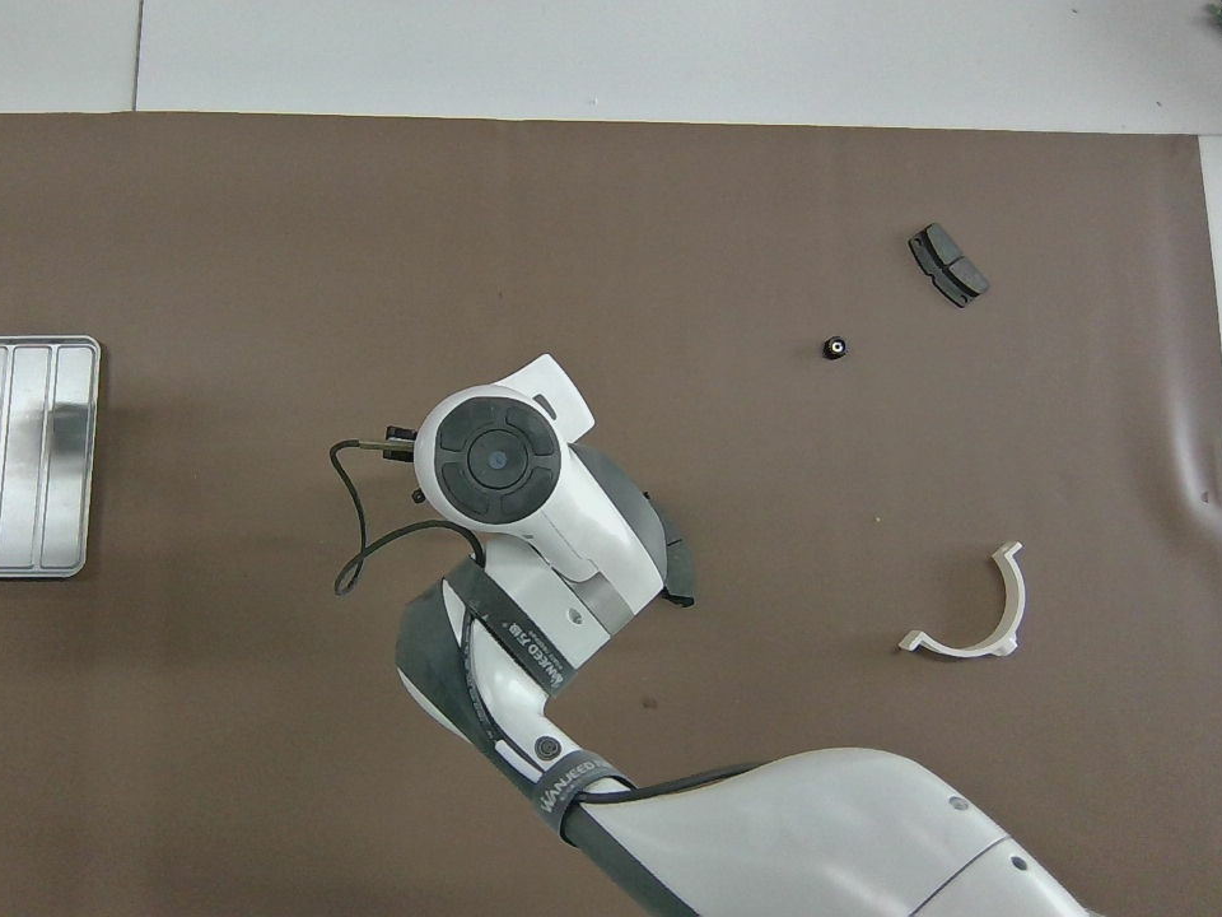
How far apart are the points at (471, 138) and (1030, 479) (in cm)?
67.5
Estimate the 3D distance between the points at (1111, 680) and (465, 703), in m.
0.721
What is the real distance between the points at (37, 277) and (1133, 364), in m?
1.128
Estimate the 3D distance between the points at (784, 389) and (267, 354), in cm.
53.2
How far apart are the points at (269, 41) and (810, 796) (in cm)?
90.0
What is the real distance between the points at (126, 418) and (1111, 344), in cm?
100.7
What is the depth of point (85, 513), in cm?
85.4
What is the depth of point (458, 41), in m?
0.944
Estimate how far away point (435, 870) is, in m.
0.824
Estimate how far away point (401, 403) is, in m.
0.885
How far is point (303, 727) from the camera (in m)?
0.846
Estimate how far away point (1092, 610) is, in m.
0.860
